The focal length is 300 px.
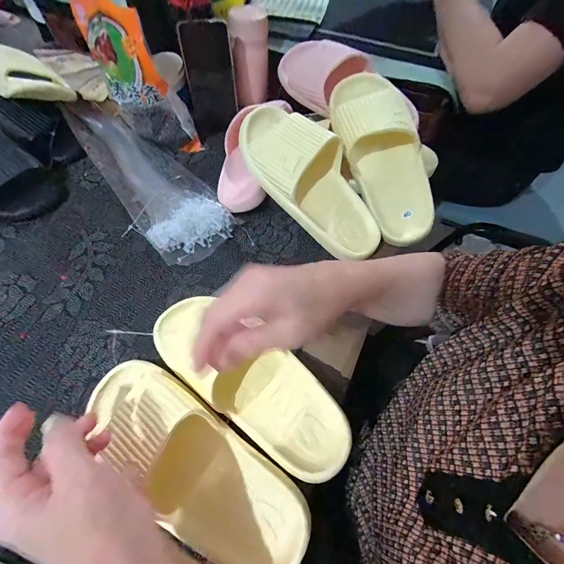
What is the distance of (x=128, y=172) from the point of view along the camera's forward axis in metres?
0.505

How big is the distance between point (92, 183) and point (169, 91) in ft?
0.642

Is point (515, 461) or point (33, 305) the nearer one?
point (515, 461)

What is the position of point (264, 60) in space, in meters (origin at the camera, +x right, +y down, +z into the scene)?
(-0.032, -0.408, 0.555)

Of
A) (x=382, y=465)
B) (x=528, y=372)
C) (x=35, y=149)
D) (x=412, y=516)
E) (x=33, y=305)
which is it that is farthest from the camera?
(x=35, y=149)

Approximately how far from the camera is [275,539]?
10.40 inches

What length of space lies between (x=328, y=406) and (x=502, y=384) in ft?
0.506

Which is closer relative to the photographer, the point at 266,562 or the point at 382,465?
the point at 266,562

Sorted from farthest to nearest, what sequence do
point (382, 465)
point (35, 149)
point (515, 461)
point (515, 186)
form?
point (515, 186) → point (35, 149) → point (382, 465) → point (515, 461)

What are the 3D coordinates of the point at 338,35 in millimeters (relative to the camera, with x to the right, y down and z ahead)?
(110, -477, 583)

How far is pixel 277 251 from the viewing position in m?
0.445

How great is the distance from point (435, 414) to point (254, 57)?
61.2 cm

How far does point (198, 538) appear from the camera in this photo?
0.258m

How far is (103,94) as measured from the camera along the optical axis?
1.752 feet

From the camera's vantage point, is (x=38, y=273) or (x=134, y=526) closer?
(x=134, y=526)

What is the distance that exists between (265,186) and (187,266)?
0.158m

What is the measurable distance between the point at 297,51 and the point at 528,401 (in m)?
0.588

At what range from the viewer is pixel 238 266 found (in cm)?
43.2

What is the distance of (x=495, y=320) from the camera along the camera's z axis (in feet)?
0.820

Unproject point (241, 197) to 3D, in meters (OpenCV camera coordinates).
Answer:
(-0.062, -0.129, 0.460)

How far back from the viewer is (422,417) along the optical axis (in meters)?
0.282

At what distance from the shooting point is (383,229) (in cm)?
43.7

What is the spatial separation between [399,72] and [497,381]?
0.505m
